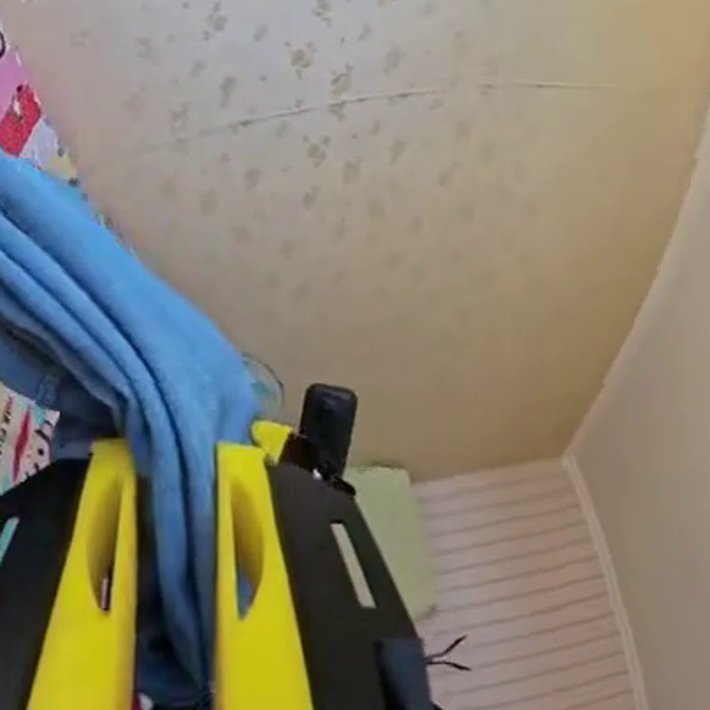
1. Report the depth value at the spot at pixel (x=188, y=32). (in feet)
3.6 ft.
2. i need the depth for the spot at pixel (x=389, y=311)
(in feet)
6.3 ft.
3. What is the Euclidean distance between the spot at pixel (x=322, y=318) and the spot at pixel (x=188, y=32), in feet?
3.6 ft.
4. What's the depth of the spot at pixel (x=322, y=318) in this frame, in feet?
6.2 ft.
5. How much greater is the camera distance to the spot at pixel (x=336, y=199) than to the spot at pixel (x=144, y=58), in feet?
1.5 ft.
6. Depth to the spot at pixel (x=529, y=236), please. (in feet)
5.9 ft.
